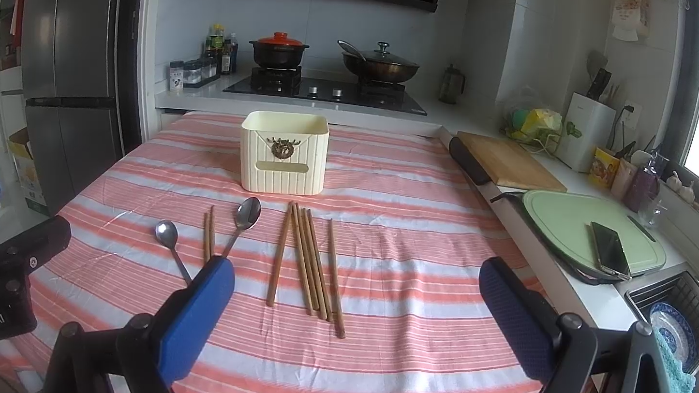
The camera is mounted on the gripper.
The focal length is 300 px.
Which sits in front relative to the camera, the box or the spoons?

the spoons

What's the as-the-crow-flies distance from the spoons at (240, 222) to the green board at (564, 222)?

That's roughly 0.571 m.

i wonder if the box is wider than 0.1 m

Yes

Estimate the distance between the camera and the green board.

0.447 m.

